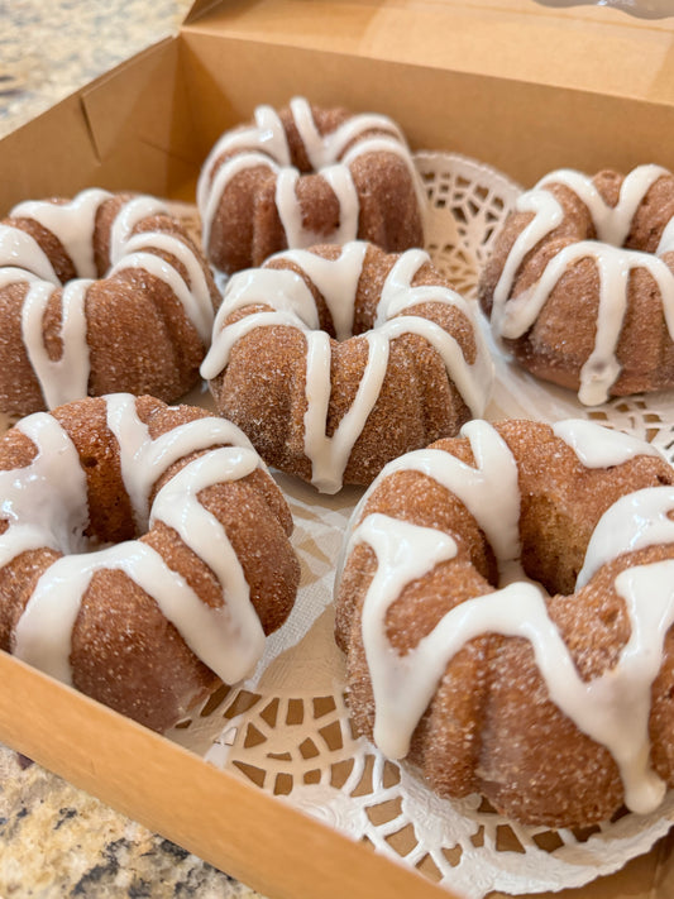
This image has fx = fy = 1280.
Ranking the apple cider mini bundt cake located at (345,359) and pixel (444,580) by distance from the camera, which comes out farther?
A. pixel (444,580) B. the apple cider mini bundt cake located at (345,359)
B

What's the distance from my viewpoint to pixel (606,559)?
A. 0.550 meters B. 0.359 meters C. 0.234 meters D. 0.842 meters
B

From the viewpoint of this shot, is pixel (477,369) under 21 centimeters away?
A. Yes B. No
B

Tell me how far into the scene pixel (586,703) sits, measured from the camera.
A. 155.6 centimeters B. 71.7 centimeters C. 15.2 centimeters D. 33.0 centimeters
D

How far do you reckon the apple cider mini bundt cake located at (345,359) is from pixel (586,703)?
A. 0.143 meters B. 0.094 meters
A

